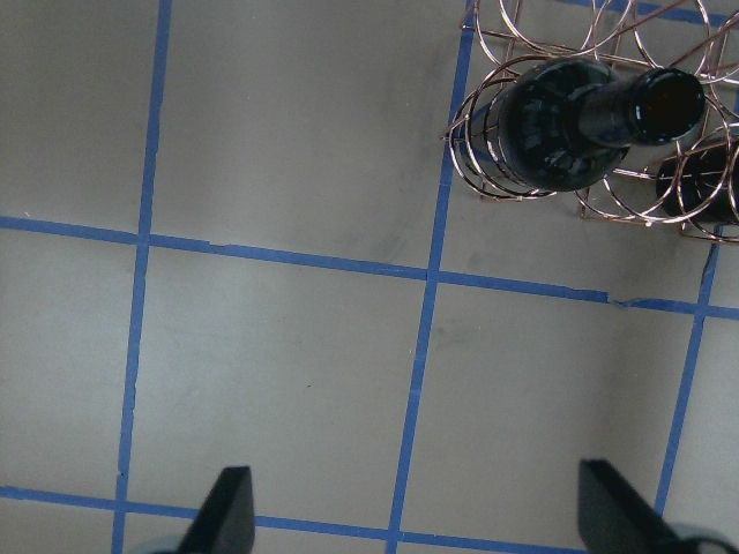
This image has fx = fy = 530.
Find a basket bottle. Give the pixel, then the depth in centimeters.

(577, 120), 25 cm

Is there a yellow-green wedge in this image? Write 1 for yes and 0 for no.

0

